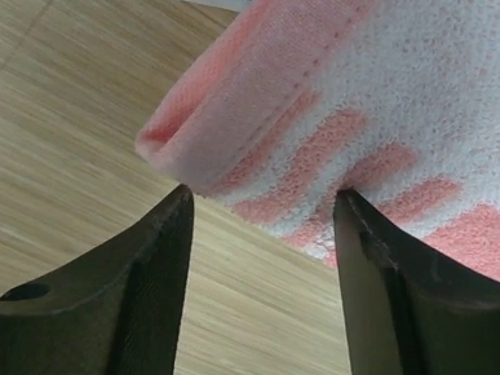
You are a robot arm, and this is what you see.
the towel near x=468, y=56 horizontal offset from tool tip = 44 millimeters to the right
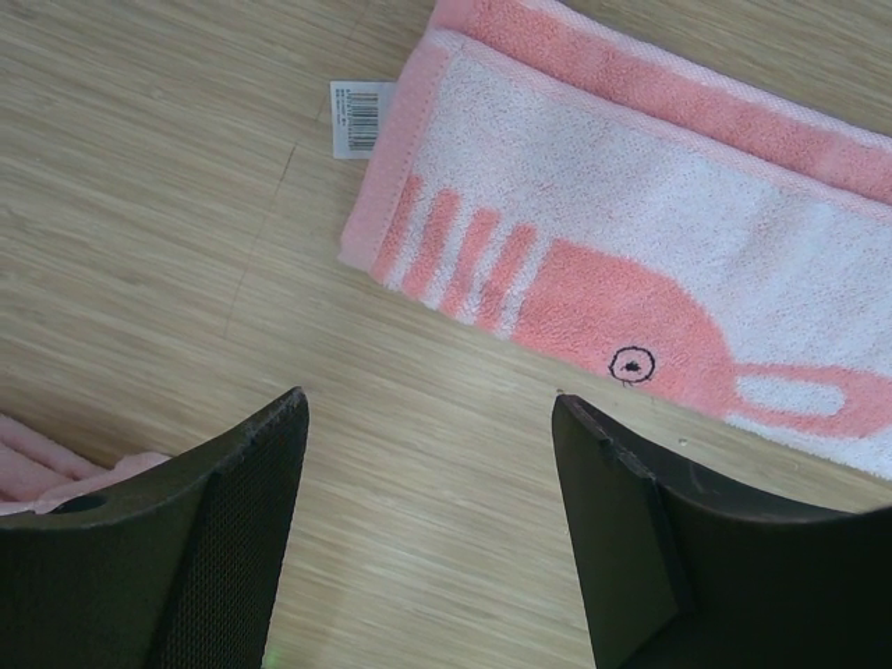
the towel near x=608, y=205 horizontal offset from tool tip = 71 millimeters to the right
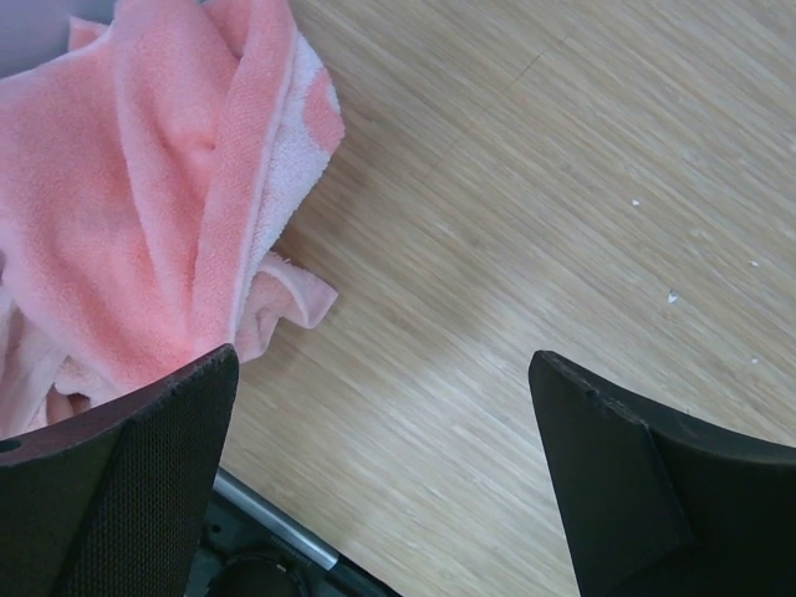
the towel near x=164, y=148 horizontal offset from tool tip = 115 millimeters to the left
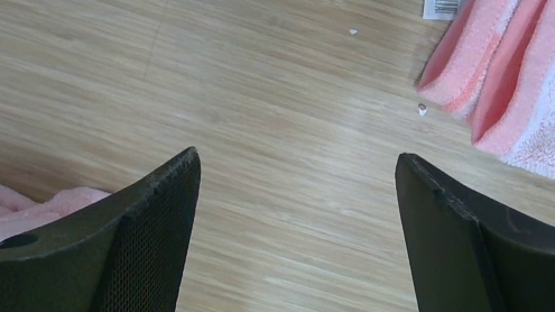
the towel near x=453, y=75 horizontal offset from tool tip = 81 millimeters to the right
